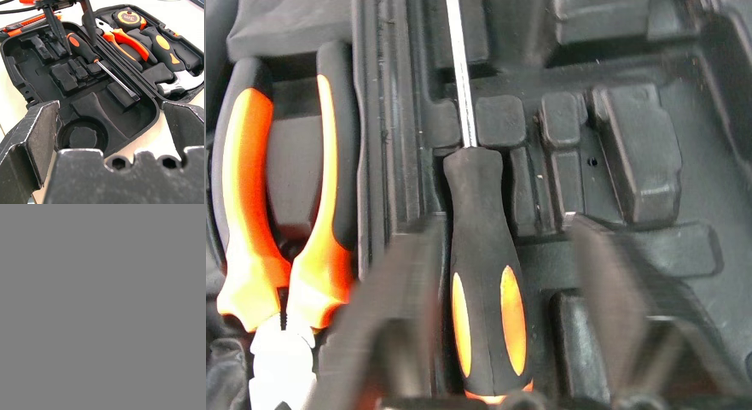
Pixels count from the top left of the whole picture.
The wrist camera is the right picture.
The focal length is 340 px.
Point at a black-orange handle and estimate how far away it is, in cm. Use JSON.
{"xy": [483, 256], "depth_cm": 10.4}
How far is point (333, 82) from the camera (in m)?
0.119
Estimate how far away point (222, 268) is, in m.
0.111
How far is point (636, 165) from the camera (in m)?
0.109
